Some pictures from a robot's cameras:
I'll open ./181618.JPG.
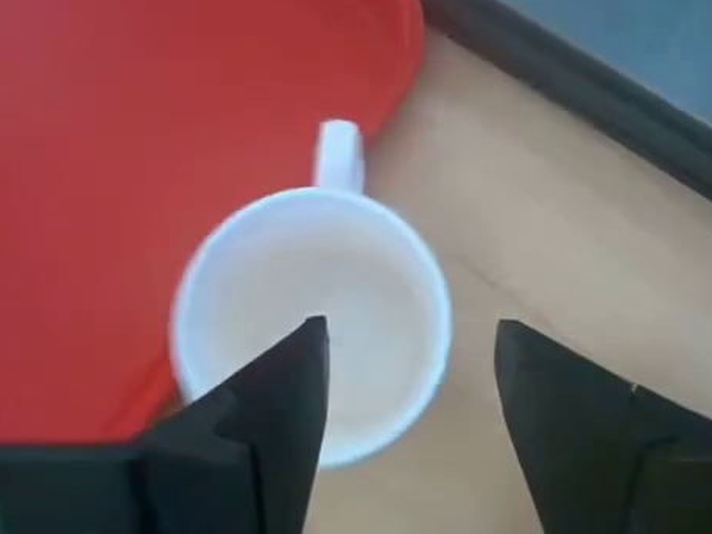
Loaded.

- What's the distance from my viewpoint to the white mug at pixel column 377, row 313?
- 16.2 cm.
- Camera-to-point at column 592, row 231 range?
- 25.2 cm.
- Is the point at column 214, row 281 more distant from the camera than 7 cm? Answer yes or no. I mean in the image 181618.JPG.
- Yes.
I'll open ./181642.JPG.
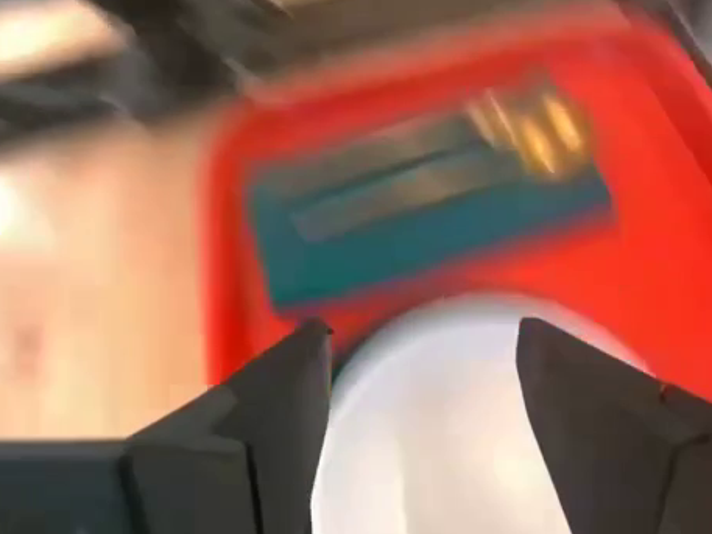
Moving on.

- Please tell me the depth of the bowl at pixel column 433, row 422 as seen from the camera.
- 25.3 cm.
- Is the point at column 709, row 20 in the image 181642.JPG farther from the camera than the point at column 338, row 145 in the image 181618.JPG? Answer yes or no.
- Yes.
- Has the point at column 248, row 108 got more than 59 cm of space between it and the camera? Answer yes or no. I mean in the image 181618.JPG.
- No.
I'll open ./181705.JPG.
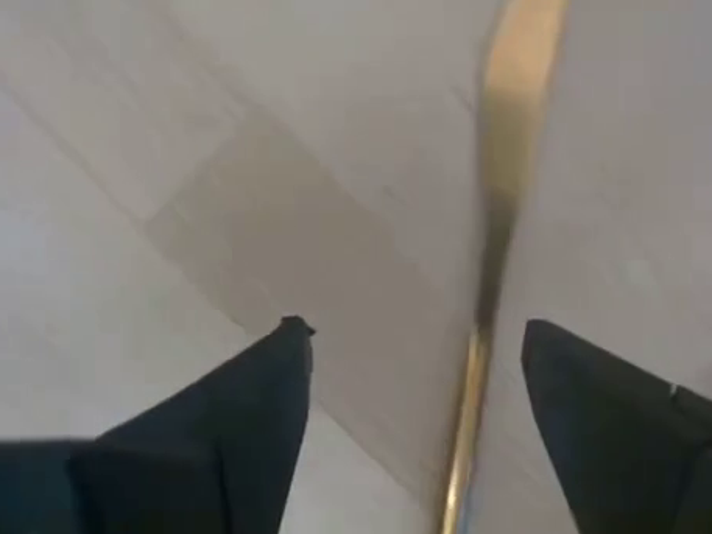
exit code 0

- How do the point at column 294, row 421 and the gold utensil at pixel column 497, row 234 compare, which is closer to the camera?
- The point at column 294, row 421.
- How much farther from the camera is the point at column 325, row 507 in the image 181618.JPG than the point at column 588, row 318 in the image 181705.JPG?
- 10.0 cm.
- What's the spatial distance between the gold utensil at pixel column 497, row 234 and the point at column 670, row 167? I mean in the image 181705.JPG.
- 4.6 cm.
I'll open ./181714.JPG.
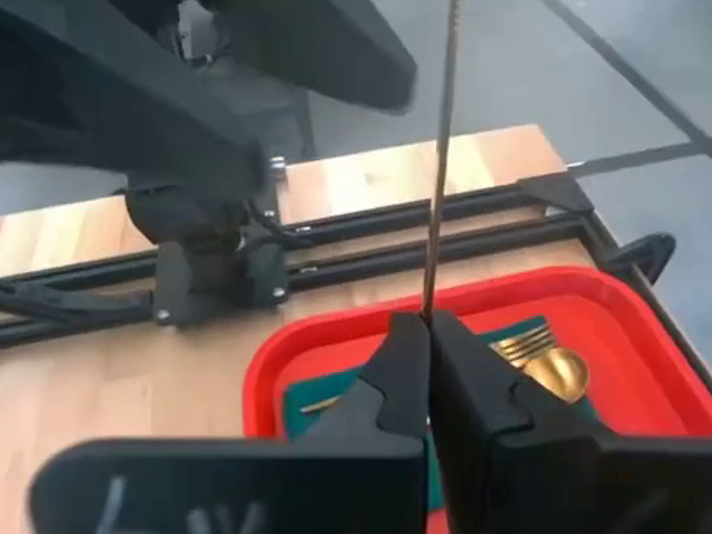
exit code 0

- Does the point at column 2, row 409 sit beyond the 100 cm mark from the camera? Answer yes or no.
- No.
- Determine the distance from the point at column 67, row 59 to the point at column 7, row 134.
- 3.9 cm.
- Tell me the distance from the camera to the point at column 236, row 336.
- 46.9 cm.
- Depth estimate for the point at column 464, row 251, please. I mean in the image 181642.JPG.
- 33.4 cm.
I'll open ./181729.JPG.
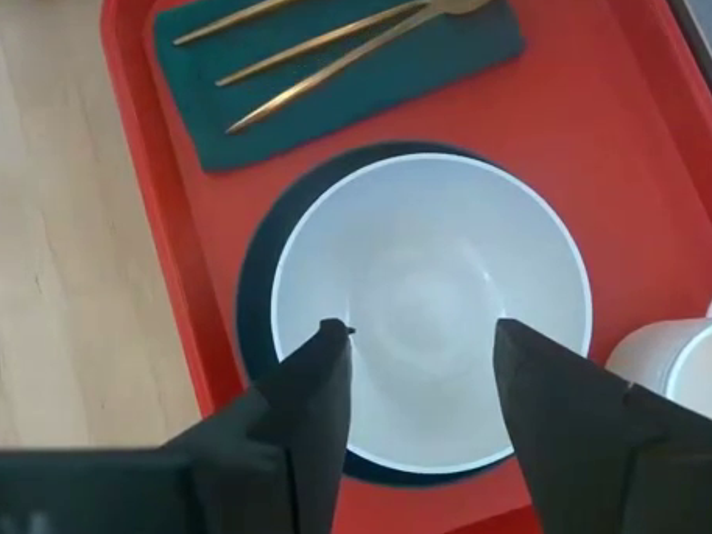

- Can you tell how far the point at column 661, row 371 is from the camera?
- 22.4 cm.
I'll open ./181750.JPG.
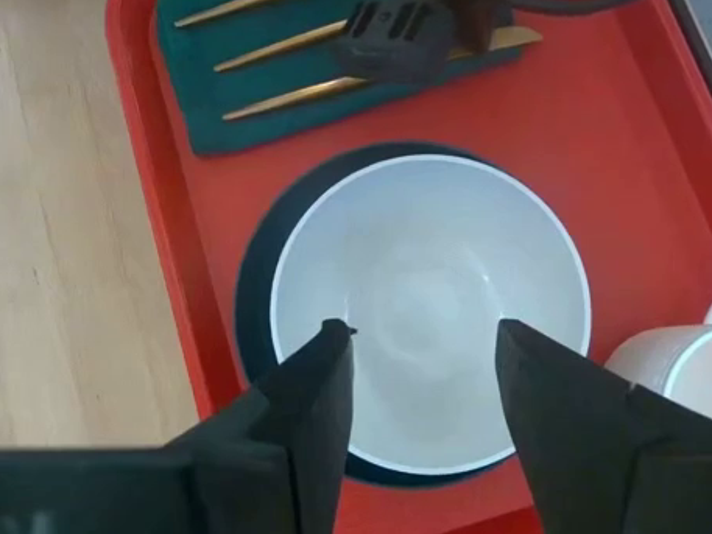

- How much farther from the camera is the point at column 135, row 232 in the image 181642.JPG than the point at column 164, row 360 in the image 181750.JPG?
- 7.0 cm.
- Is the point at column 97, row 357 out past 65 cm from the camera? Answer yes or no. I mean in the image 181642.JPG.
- No.
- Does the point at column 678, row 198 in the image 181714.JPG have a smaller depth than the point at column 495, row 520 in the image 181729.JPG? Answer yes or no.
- No.
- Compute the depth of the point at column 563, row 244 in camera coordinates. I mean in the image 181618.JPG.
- 25.2 cm.
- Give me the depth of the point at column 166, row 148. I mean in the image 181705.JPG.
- 12.9 cm.
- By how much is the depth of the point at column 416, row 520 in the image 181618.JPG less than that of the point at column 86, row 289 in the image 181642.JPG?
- 14.9 cm.
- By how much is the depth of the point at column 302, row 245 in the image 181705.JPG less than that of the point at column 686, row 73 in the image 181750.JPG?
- 17.5 cm.
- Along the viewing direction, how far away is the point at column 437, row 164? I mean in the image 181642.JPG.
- 36.9 cm.
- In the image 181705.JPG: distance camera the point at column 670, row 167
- 12.5 cm.
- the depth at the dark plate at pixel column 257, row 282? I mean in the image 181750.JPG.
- 30.0 cm.
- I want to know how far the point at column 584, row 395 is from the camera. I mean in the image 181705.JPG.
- 8.0 cm.
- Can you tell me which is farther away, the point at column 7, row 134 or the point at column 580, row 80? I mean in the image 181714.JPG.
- The point at column 580, row 80.
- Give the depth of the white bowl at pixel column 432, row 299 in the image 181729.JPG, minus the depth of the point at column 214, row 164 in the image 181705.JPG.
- 16.5 cm.
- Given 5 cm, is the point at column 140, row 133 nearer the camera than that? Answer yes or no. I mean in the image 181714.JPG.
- No.
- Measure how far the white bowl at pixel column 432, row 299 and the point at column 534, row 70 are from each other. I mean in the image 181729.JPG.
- 17.5 cm.
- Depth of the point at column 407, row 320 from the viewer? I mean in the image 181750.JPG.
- 29.6 cm.
